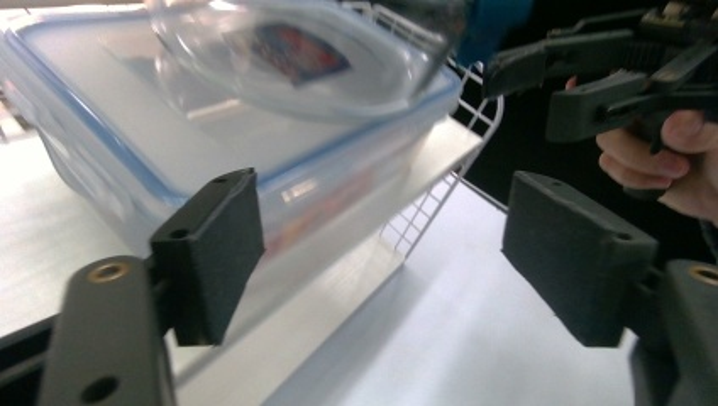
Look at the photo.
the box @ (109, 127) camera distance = 4.6 inches
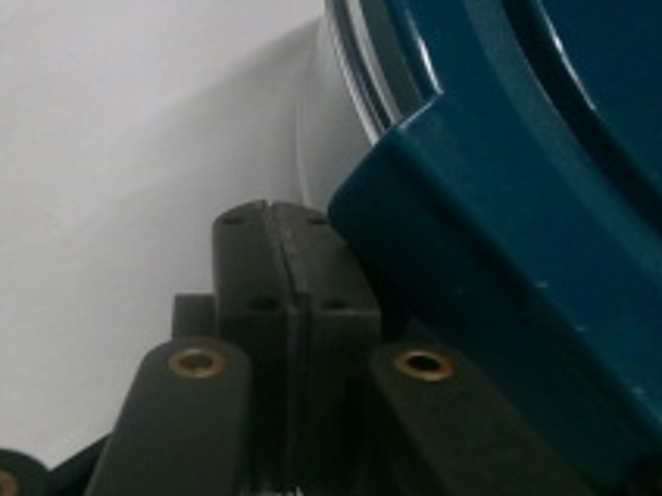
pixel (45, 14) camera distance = 5.6 inches
